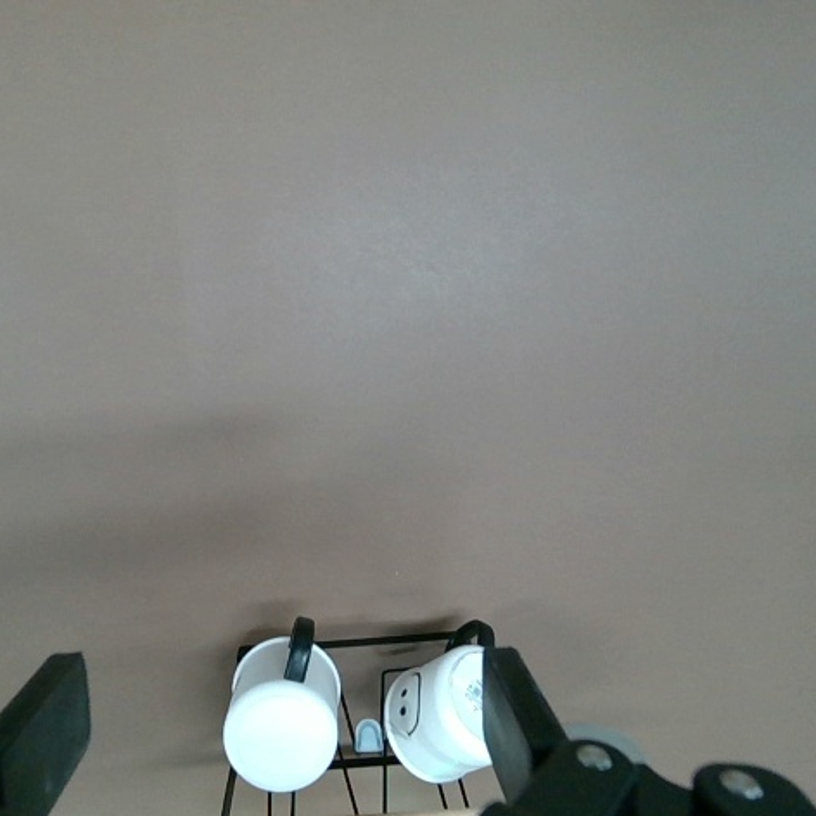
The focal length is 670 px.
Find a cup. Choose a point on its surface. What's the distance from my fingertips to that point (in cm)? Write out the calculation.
Where the fingertips would meet: at (287, 661), depth ~ 16.4 cm
Cup: at (286, 690), depth ~ 49.5 cm
Ahead = object depth - fingertip depth = 49.5 - 16.4 = 33.1 cm
Right of the fingertips ~ -2.3 cm
Down from the fingertips ~ 14.3 cm
Total distance = sqrt(ahead**2 + right**2 + down**2) = sqrt(33.1**2 + (-2.3)**2 + 14.3**2) = 36.1 cm
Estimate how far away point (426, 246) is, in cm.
58.7
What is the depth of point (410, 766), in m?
0.538
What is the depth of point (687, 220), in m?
0.589
